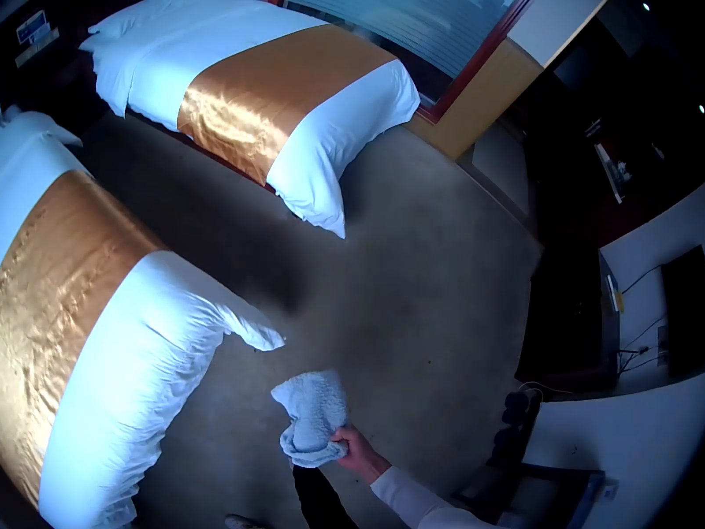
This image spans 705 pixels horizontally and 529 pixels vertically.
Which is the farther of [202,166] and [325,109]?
[202,166]

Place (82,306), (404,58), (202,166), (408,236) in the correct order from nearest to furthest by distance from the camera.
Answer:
(82,306) < (202,166) < (408,236) < (404,58)

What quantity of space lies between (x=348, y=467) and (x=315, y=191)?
0.794 meters

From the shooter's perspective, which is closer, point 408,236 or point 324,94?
point 324,94

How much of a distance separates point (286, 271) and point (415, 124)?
4.496 feet

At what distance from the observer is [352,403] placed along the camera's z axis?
1036mm

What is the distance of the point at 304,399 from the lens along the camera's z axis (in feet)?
1.592

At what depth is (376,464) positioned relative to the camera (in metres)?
0.401

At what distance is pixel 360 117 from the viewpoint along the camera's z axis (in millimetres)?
1000

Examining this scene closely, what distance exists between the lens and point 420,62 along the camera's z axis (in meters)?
1.792

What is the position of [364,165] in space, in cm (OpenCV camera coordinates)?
(7.4, -53.7, 142.2)

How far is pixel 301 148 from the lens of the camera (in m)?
0.795

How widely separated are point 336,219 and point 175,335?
0.689 metres

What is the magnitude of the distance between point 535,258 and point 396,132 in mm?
1552

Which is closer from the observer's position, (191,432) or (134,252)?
(134,252)

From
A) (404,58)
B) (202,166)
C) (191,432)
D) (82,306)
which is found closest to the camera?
(82,306)

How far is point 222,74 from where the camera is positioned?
29.45 inches

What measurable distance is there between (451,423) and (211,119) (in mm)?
1730

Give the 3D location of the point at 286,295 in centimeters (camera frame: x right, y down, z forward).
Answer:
(-26.8, 12.7, 107.6)

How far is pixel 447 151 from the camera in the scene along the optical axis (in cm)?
179.1

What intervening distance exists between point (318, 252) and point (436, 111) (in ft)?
4.148

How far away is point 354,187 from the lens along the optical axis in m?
1.353

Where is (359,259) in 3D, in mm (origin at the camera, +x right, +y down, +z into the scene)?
(31, -22, 1261)
